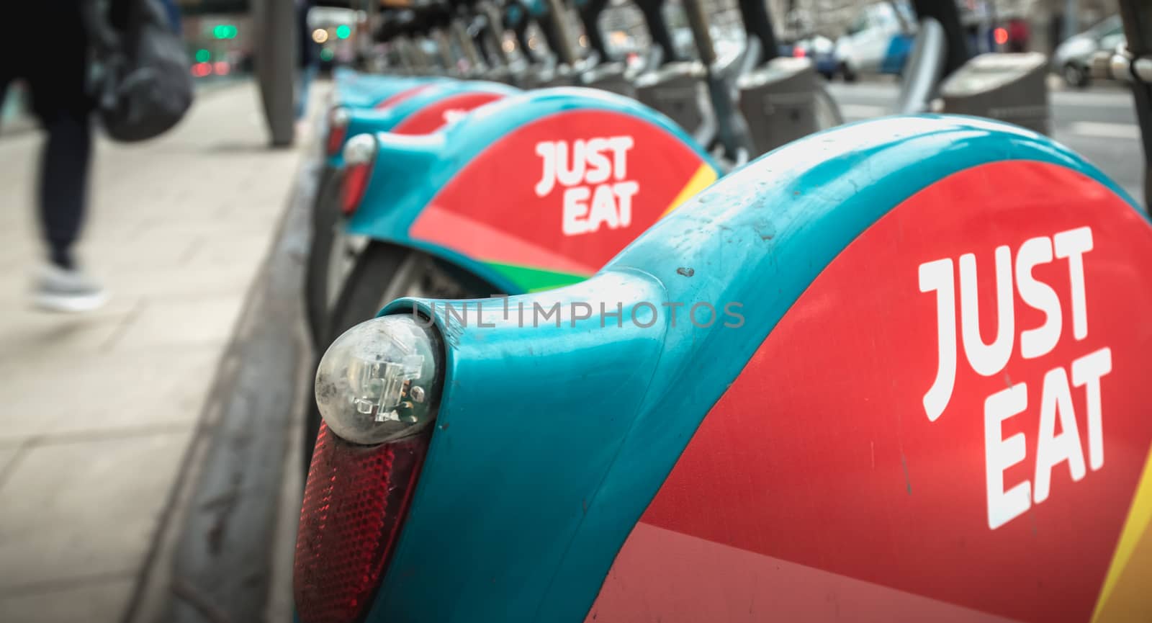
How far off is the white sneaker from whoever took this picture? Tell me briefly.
4.99 m or so.
